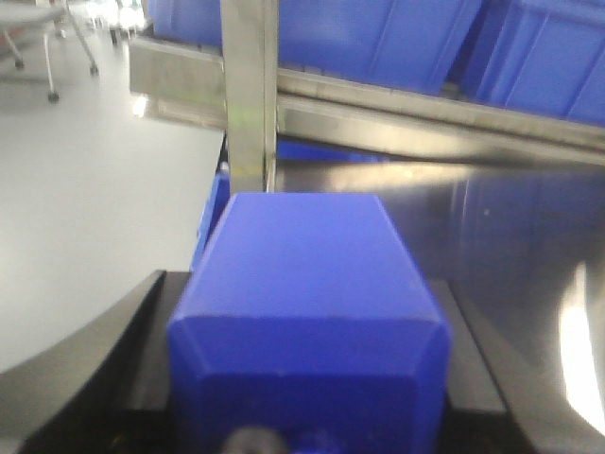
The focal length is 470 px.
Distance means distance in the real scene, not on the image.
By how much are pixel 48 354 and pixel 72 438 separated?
0.018 meters

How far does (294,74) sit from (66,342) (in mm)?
567

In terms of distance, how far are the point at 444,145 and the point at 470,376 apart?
1.956ft

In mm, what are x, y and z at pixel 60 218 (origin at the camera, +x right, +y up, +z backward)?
(-811, -45, -1657)

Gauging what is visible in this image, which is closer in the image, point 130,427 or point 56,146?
point 130,427

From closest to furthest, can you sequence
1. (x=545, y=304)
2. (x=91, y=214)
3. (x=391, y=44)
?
(x=545, y=304)
(x=391, y=44)
(x=91, y=214)

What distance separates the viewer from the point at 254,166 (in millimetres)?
621

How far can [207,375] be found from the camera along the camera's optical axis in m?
0.066

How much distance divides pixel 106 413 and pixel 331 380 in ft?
0.119

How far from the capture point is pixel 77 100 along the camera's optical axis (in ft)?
8.154

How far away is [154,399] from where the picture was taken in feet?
0.251

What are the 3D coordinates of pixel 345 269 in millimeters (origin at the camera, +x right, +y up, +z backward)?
(10, -12, -86)

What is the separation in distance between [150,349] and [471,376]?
0.058 meters

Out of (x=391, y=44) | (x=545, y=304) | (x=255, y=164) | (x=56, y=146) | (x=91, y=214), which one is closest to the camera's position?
(x=545, y=304)

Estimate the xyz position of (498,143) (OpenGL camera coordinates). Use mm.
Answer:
(284, 85, -648)

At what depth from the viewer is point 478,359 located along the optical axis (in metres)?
0.085

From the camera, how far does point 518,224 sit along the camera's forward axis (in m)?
0.526

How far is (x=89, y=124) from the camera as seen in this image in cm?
226.4

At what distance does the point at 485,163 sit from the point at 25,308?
49.83 inches

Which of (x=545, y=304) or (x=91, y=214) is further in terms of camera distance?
(x=91, y=214)

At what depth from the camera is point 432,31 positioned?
672 mm

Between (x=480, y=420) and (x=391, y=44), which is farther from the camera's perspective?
(x=391, y=44)

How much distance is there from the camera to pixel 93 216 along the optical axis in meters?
1.675
